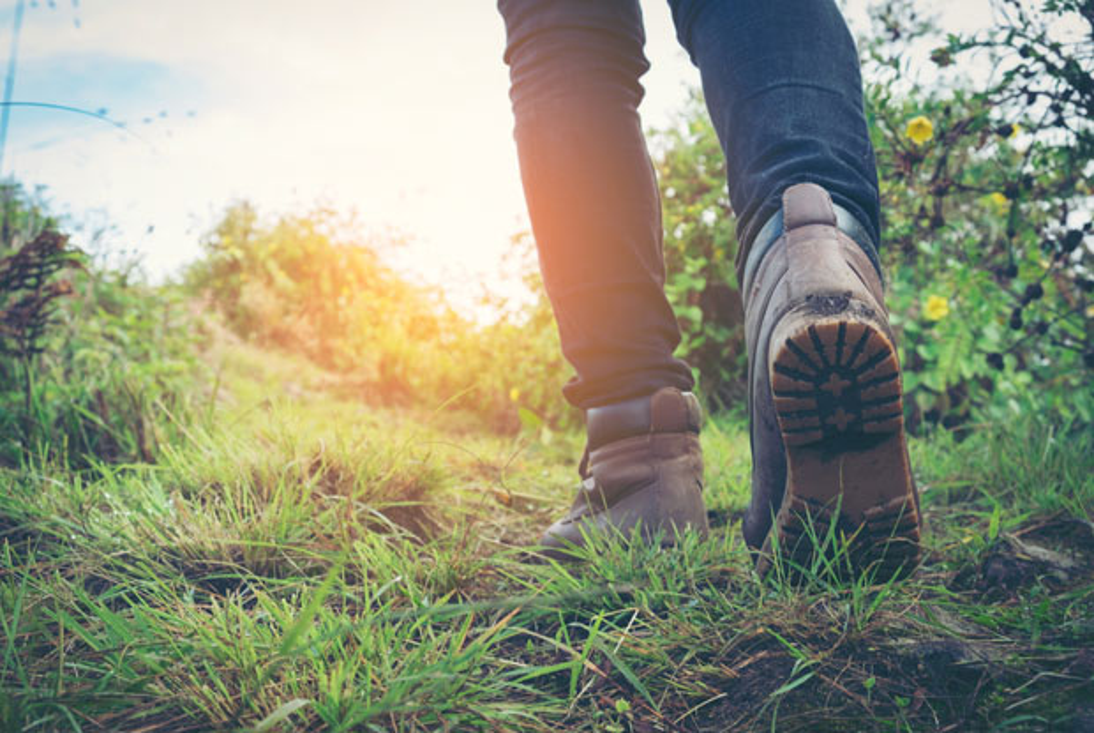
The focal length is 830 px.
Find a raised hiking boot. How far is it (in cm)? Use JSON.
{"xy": [823, 396], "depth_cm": 51.1}
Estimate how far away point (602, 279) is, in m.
0.710
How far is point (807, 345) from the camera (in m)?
0.501
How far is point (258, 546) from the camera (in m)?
0.679
